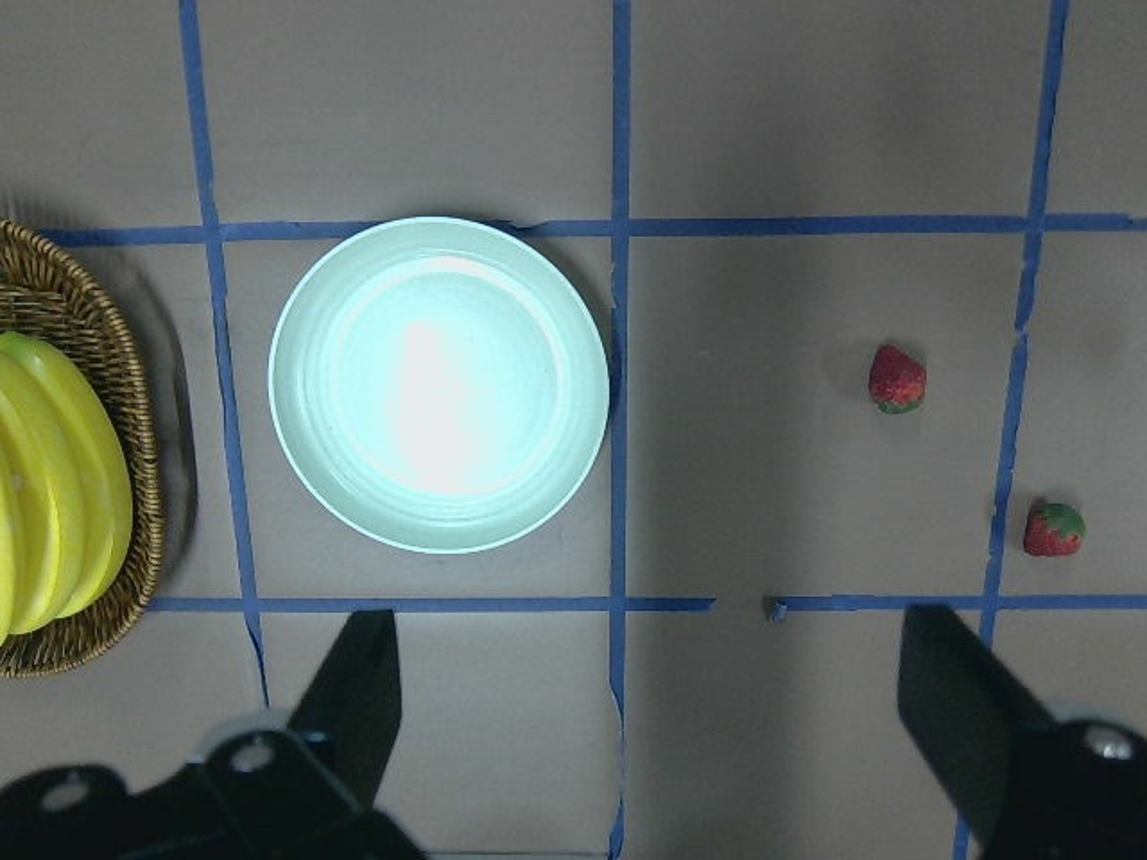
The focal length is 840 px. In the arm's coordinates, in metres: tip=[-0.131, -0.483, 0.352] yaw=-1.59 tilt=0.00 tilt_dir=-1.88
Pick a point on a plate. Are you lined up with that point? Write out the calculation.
Plate: pixel (439, 377)
Spot straight below the gripper: (618, 371)
Error right in the image ~ -0.105 m
Error up in the image ~ 0.000 m
Image right, in the arm's axes = (cos(yaw), sin(yaw)) = (cos(-1.59), sin(-1.59)) = (-0.019, -1.000)
Image up, in the arm's axes = (-sin(yaw), cos(yaw)) = (1.000, -0.019)
Move = error right * image right + error up * image up = -0.105 * (-0.019, -1.000) + 0.000 * (1.000, -0.019) = (0.002, 0.105) m
Goal = tip + move = (-0.131, -0.483) + (0.002, 0.105) = (-0.129, -0.378) m
Distance to move = sqrt(0.002**2 + 0.105**2) = 0.105 m
Lined up (within 0.02 m)? 0.105 >= 0.02, so no
